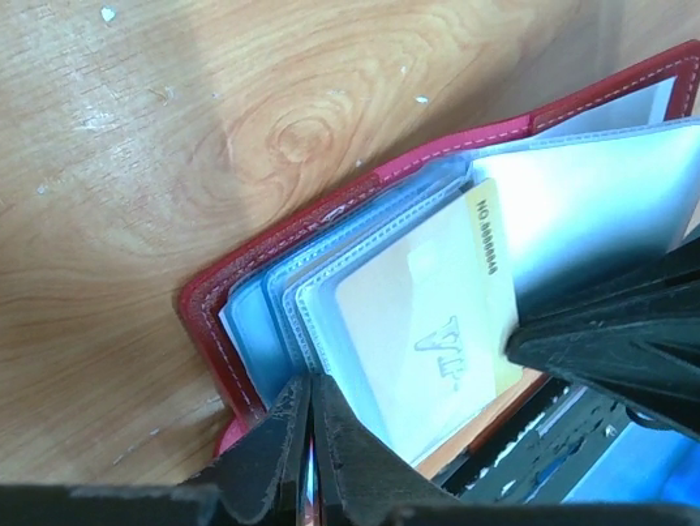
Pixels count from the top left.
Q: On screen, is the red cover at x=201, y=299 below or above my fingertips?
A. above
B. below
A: A.
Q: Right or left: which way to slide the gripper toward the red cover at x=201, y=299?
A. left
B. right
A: A.
